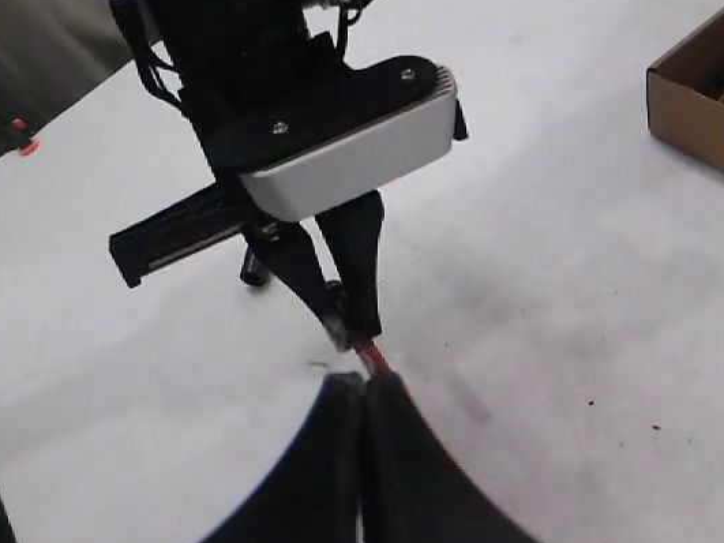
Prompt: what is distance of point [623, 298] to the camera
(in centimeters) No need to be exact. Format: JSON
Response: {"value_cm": 35}

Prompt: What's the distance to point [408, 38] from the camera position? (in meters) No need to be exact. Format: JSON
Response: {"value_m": 0.54}

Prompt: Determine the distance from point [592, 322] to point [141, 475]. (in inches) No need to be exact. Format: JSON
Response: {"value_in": 10}

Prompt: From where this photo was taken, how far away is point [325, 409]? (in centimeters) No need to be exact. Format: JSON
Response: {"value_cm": 10}

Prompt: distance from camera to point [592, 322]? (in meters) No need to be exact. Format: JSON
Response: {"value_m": 0.35}

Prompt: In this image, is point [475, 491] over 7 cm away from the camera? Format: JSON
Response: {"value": true}

